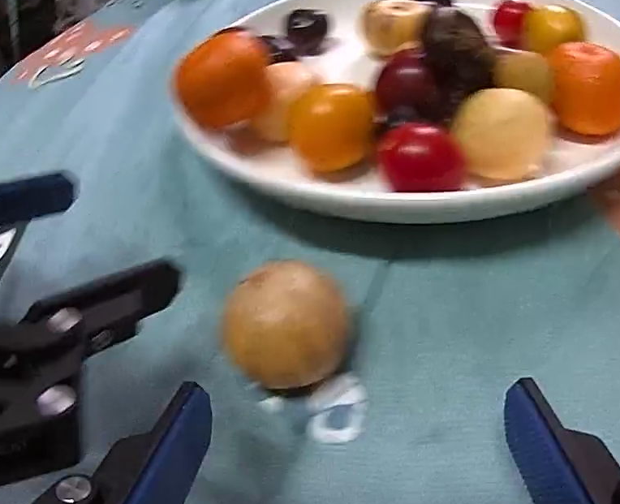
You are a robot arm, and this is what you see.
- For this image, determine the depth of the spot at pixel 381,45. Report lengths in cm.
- about 27.0cm
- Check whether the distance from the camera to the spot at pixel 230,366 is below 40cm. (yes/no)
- yes
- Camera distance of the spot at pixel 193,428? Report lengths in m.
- about 0.109m
